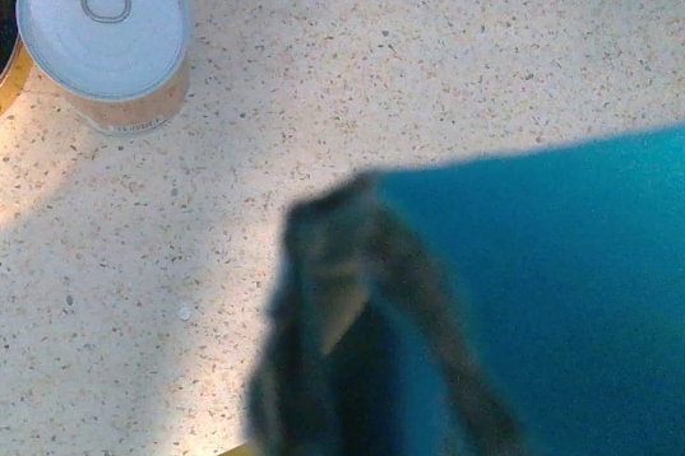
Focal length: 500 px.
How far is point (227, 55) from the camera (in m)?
0.299
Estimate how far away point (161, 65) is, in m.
0.233
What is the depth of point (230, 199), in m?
0.299
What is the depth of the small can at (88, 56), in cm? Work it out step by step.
Actual span ≈ 6.9 cm
Edges: (31, 56), (188, 56)
Span in the image = 188 - 31 = 157 px
Depth = focal length · actual span / span in the image = 500 · 6.9 / 157 = 22.0 cm
